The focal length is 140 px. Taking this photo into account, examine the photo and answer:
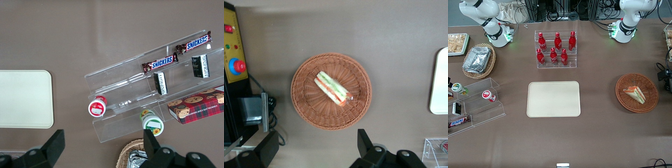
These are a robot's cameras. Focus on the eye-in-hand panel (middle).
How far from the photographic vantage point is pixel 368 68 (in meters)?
0.516

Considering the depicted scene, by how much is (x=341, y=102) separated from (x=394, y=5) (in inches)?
14.87

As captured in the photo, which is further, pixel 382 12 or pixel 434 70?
pixel 434 70

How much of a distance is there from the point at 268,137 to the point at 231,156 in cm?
71.5

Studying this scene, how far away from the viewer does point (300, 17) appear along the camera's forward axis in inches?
18.80

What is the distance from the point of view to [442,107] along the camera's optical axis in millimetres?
546

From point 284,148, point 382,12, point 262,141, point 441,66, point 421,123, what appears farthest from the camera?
point 284,148

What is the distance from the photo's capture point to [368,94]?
19.02 inches

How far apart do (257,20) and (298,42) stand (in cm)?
15.8

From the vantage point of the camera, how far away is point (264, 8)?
1.547 feet

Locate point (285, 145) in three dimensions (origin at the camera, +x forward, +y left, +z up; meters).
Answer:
(0.609, 0.233, -0.268)

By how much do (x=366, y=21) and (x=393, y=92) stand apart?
28.4 centimetres

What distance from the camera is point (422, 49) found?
1.622ft

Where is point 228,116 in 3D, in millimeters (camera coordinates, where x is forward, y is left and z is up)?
(433, 348, -98)

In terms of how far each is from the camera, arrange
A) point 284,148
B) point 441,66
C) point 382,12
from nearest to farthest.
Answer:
point 382,12 < point 441,66 < point 284,148

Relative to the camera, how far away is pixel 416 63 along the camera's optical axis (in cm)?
50.7

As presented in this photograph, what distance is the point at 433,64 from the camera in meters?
0.507

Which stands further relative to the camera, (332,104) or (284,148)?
(284,148)

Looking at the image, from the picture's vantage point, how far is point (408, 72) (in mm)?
516

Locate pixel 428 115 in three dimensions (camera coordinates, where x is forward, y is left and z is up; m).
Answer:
(0.559, -0.381, -0.126)

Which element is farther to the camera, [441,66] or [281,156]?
[281,156]

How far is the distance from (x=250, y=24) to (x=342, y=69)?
0.370 meters

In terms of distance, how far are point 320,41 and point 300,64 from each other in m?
0.113
